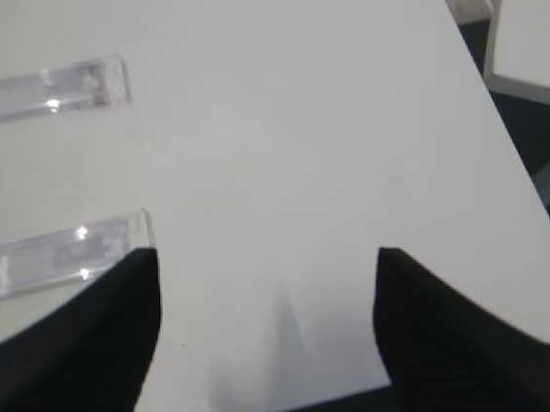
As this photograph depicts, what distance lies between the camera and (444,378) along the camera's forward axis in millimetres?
83

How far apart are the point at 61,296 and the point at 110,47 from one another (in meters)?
0.19

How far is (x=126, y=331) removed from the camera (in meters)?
0.10

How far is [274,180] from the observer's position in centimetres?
33.4

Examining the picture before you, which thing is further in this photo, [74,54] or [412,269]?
[74,54]

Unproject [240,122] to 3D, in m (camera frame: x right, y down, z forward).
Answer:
(-0.026, -0.062, 0.348)

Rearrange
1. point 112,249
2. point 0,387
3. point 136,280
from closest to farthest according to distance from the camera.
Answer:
point 0,387 < point 136,280 < point 112,249

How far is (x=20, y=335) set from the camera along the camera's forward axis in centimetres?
7.9

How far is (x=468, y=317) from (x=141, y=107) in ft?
1.01

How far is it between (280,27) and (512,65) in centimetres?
25.5

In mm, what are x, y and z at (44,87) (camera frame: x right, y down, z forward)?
(-170, -87, 345)

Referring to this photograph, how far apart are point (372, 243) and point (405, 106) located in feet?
0.38

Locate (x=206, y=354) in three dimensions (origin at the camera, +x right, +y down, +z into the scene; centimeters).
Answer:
(-4.1, 8.9, 29.0)

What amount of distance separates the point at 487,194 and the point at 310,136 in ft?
0.43

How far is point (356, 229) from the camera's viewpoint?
0.33 m

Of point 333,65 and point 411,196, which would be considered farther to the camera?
point 333,65

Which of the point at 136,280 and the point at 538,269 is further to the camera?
the point at 538,269

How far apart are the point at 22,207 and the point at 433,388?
299 mm

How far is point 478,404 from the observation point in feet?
0.23

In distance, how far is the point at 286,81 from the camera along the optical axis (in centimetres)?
36.3

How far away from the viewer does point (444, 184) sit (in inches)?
13.42

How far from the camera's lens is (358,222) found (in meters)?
0.33

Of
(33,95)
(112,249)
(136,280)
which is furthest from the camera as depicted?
(33,95)
